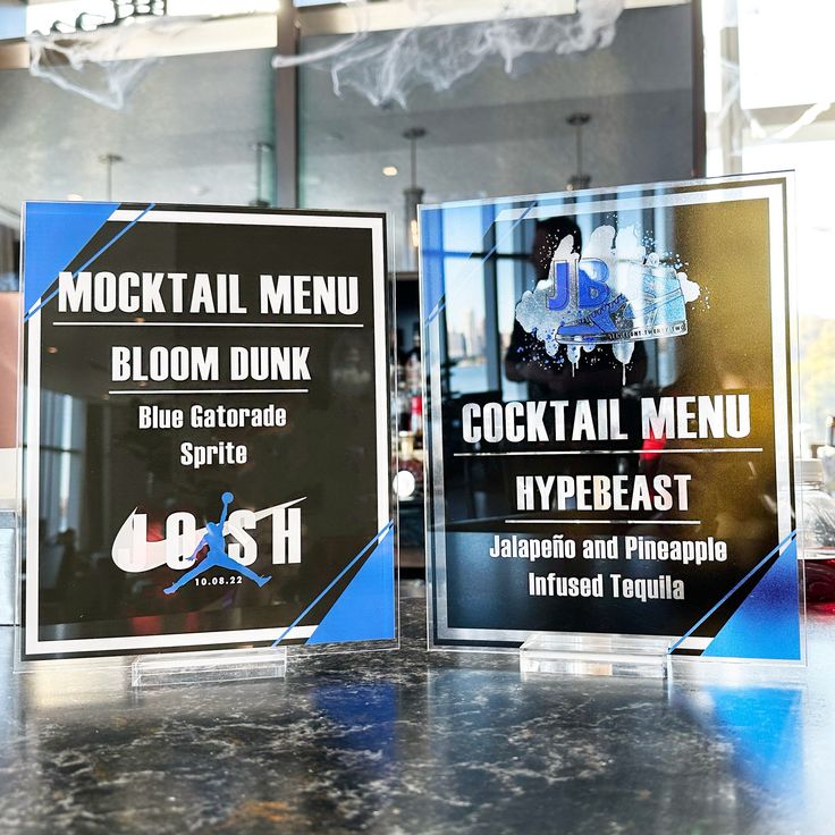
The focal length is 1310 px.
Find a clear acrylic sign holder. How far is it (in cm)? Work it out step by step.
Pixel: (624, 353)
Edges: (600, 190), (627, 676)
Size in pixels = sqrt((627 - 600)^2 + (676 - 190)^2) = 487 px
Physical size ≈ 26.4 cm
Depth = focal length * physical size / size in pixels = 1310 * 26.4 / 487 = 71.0 cm
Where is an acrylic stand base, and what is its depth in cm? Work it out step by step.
Pixel: (208, 667)
Edges: (131, 672), (286, 661)
Size in pixels = sqrt((286 - 131)^2 + (672 - 661)^2) = 155 px
Physical size ≈ 8.3 cm
Depth = focal length * physical size / size in pixels = 1310 * 8.3 / 155 = 70.1 cm
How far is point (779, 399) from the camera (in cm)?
68.8
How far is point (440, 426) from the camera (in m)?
0.732
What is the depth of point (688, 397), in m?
0.699
